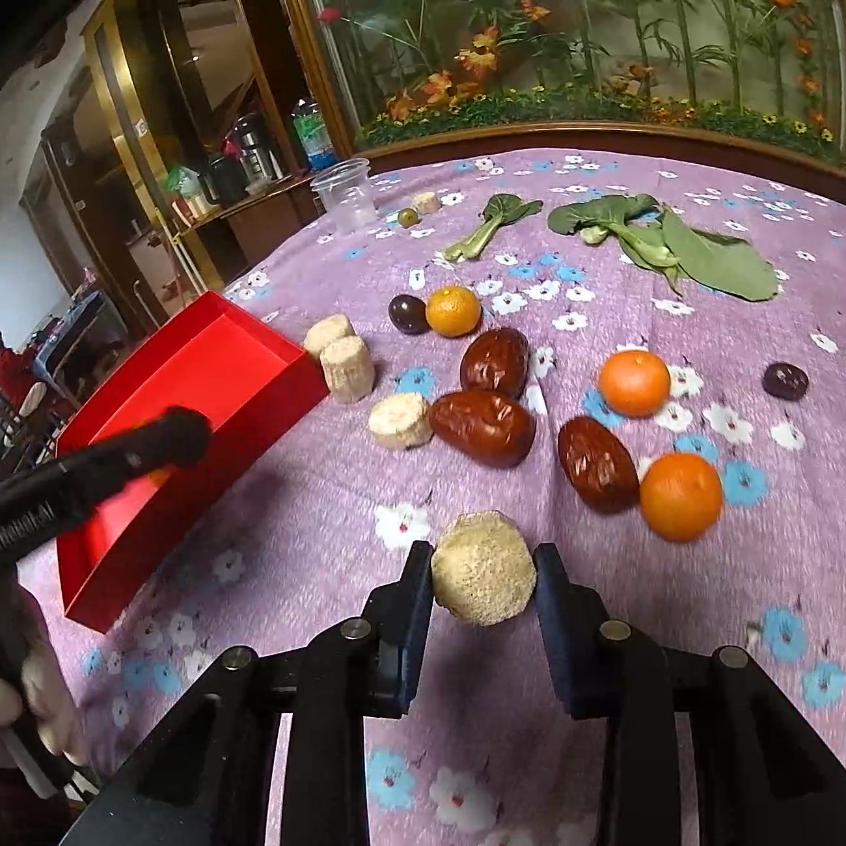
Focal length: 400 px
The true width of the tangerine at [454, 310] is 3.3 centimeters.
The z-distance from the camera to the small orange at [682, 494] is 12.7 centimeters.
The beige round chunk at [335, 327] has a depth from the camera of 22.6 centimeters.
